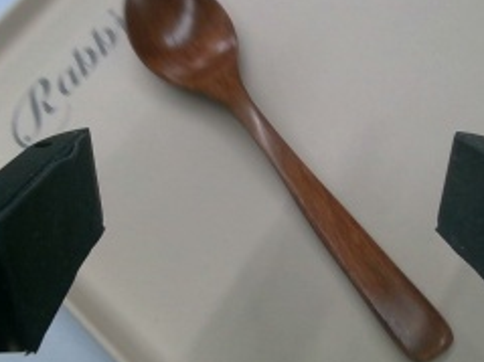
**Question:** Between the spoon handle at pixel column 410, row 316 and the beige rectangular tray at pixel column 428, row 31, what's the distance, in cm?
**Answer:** About 10.9 cm.

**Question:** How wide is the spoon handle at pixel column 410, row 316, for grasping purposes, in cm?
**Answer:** About 1.4 cm.

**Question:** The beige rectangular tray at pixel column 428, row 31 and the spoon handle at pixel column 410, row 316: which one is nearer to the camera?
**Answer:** The spoon handle.

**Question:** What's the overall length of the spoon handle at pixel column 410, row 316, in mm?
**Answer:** About 110 mm.

